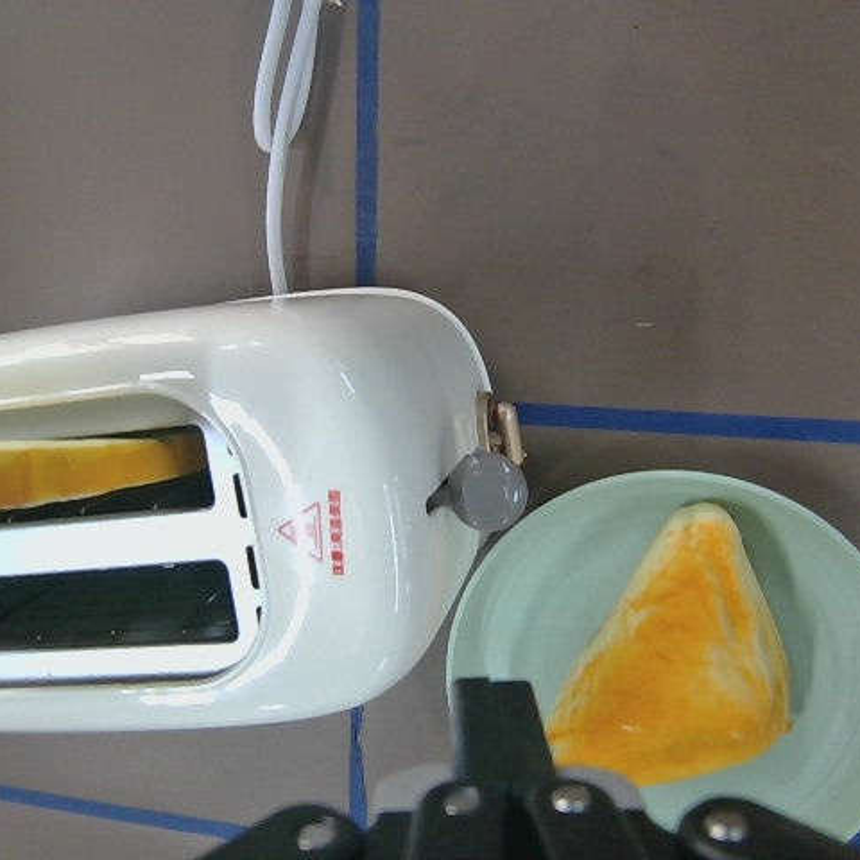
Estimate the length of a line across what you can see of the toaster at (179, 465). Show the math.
Physical size ~ 12.8 cm
Endpoints: (172, 310), (192, 727)
Apparent size = sqrt((192 - 172)**2 + (727 - 310)**2) = 417 px
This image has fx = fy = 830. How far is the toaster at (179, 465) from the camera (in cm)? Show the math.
Depth = focal length * physical size / apparent size = 830 * 12.8 / 417 = 25.5 cm
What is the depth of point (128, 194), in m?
0.40
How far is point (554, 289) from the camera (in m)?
0.37
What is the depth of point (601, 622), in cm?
38.7
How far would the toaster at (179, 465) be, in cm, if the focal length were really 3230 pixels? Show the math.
Depth = focal length * physical size / apparent size = 3230 * 12.8 / 417 = 99.1 cm
